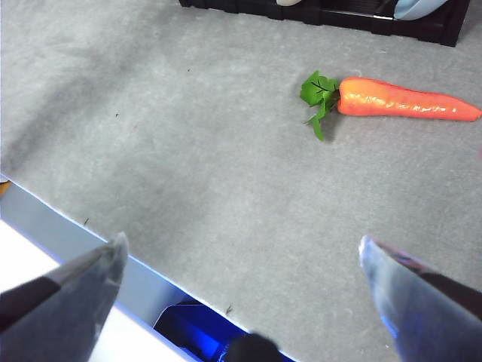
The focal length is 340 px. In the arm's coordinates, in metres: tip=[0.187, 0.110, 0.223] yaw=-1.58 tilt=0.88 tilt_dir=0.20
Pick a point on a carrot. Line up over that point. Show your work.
Carrot: at (407, 100)
Going straight down, the gripper lands at: (299, 311)
Error right in the picture ≈ 0.126 m
Error up in the picture ≈ 0.196 m
Picture right, in the arm's axes = (cos(yaw), sin(yaw)) = (cos(-1.58), sin(-1.58)) = (-0.009, -1.000)
Picture up, in the arm's axes = (-sin(yaw), cos(yaw)) = (1.000, -0.009)
Move = error right × picture right + error up × picture up = 0.126 × (-0.009, -1.000) + 0.196 × (1.000, -0.009) = (0.195, -0.128) m
Target = tip + move = (0.187, 0.110) + (0.195, -0.128) = (0.382, -0.018) m
Distance to move = √(0.195² + (-0.128)²) = 0.233 m
Lined up to begin with (within 0.02 m)? 0.233 ≥ 0.02, so no
